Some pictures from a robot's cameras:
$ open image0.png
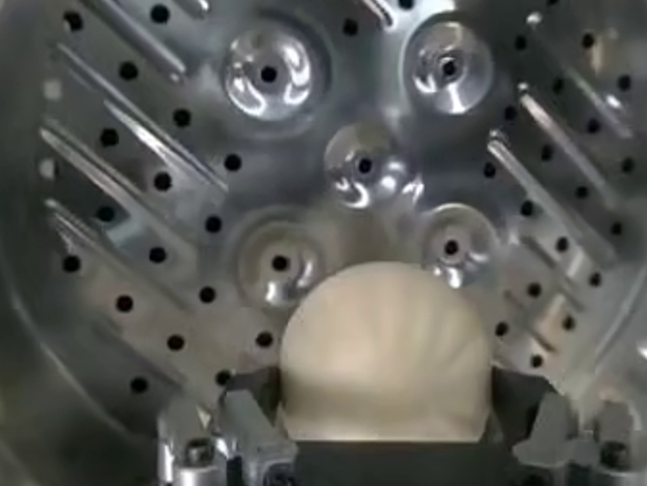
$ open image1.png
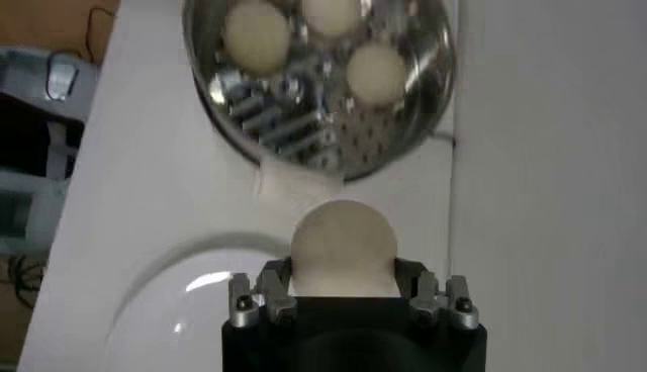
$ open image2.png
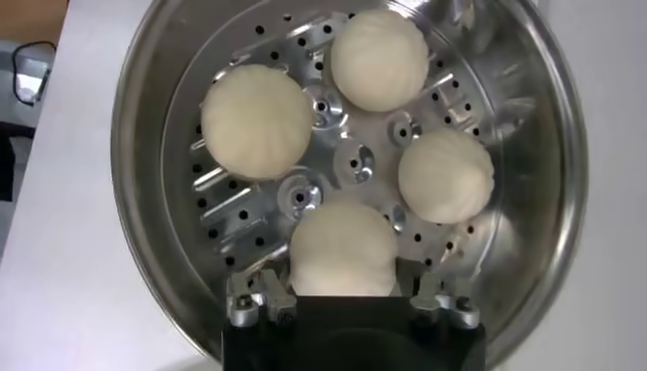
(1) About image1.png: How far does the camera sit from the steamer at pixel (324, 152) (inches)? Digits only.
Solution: 15.6
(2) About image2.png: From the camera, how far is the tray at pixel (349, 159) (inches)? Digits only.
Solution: 10.2
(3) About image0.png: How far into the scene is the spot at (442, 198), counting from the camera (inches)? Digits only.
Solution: 9.7
